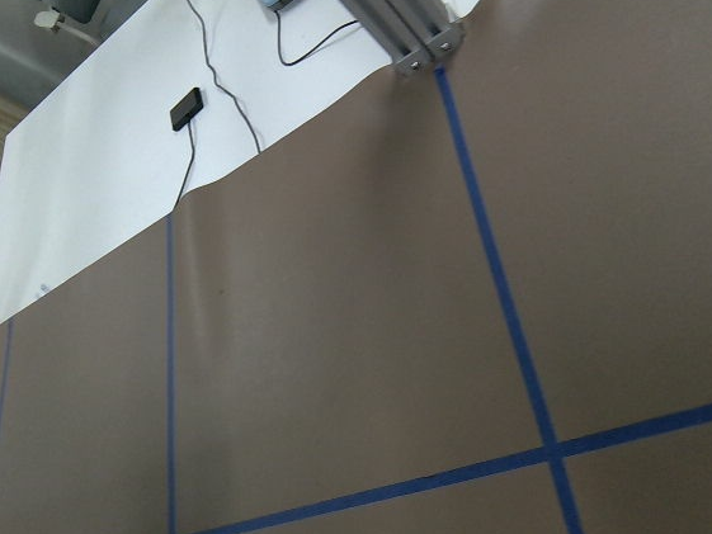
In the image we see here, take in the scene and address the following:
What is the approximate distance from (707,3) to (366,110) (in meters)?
0.303

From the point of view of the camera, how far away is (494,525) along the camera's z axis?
41.1cm

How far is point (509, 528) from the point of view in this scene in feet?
1.328

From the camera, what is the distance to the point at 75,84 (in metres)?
1.355

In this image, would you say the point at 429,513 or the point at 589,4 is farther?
the point at 589,4

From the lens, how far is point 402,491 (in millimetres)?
459

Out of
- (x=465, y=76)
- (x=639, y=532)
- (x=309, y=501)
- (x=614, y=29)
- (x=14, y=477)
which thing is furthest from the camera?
(x=14, y=477)

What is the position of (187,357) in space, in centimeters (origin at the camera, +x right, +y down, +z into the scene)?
(-19.1, 10.2, 66.0)

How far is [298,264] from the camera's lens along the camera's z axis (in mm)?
600

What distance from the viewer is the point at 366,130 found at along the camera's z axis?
0.598 metres

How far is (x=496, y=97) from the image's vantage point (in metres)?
0.516

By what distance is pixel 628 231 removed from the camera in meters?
0.417

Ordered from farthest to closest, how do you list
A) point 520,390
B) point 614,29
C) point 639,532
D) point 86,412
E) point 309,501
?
point 86,412, point 309,501, point 614,29, point 520,390, point 639,532

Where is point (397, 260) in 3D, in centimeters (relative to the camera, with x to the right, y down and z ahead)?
(3.8, -0.6, 52.8)

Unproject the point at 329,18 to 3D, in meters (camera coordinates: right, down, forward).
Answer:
(-0.039, -0.367, 0.866)

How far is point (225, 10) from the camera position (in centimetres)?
104.8

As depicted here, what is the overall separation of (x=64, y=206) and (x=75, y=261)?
0.170 m

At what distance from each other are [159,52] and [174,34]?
0.048 metres

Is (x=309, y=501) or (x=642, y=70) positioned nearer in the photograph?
(x=642, y=70)

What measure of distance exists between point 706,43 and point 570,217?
0.502 feet

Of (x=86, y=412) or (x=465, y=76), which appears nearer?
(x=465, y=76)

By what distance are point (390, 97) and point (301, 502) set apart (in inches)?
15.57

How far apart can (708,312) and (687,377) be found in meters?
0.043
